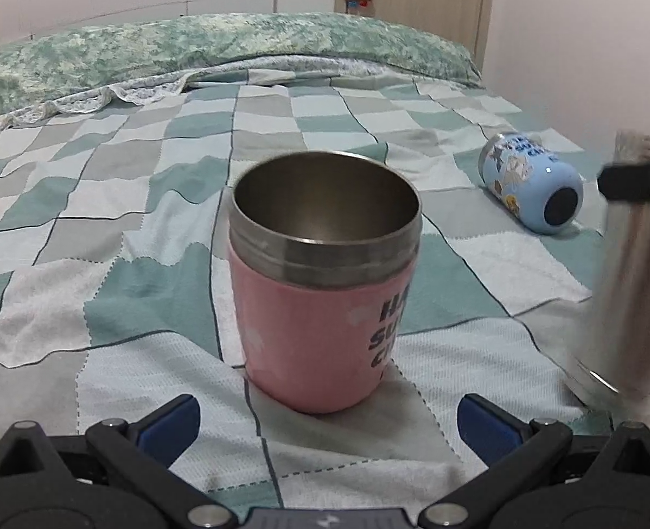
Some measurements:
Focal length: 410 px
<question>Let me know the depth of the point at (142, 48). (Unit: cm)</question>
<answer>82.3 cm.</answer>
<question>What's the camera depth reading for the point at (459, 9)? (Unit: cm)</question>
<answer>192.1 cm.</answer>
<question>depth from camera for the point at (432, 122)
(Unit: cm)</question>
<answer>65.1 cm.</answer>
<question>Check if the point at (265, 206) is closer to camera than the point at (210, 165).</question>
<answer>Yes.</answer>
